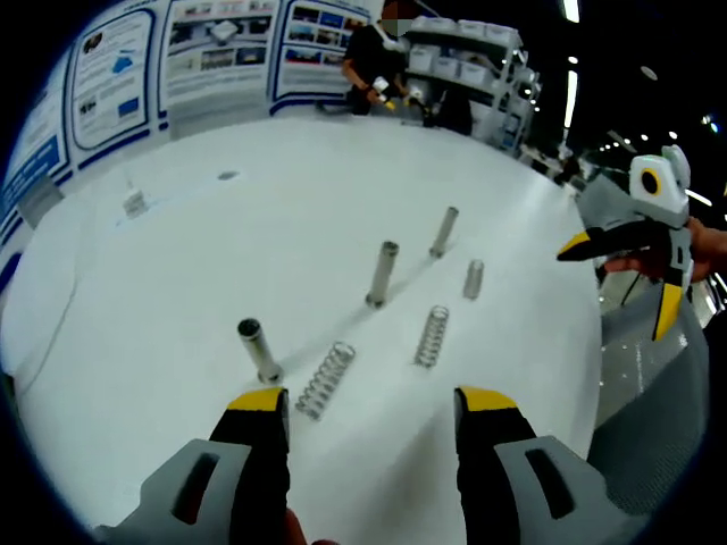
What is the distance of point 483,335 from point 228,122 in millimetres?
1041

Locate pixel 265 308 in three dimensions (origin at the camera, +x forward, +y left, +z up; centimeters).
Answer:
(17.5, 7.9, -2.3)

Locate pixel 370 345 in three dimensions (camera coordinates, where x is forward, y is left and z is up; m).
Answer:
(0.169, -0.002, -0.049)

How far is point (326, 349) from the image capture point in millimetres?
161

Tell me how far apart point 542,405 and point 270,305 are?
0.242m

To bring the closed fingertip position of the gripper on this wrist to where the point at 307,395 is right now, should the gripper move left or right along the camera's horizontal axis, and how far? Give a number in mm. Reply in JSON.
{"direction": "left", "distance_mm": 41}

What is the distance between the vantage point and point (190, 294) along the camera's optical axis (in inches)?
6.53

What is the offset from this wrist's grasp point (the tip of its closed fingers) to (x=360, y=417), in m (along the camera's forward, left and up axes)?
(0.015, 0.008, -0.027)

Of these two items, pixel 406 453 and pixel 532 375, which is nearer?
pixel 406 453

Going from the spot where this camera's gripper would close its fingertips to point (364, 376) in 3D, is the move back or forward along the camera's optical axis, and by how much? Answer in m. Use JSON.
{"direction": "forward", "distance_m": 0.035}

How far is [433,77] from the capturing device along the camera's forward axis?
5.543 feet

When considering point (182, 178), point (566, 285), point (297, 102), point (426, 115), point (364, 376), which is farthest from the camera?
point (297, 102)

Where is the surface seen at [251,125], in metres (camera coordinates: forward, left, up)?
(0.680, 0.425, 0.560)

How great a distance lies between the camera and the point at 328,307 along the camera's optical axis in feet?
0.613

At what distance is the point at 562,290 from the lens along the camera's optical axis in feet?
0.871

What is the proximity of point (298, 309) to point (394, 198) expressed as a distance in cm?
24.1

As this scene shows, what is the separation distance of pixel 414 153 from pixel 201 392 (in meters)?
0.671

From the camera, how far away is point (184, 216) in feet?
0.788

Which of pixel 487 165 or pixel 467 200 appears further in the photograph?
pixel 487 165

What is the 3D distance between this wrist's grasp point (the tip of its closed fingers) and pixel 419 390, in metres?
0.049

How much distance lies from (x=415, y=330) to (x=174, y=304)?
0.204 m

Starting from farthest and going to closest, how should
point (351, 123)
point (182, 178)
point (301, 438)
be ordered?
point (351, 123) > point (182, 178) > point (301, 438)

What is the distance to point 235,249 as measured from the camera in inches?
8.43

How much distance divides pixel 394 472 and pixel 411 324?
0.374 ft

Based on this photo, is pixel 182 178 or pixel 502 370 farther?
pixel 182 178

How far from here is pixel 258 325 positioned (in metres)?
0.100

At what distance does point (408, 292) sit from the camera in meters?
0.212
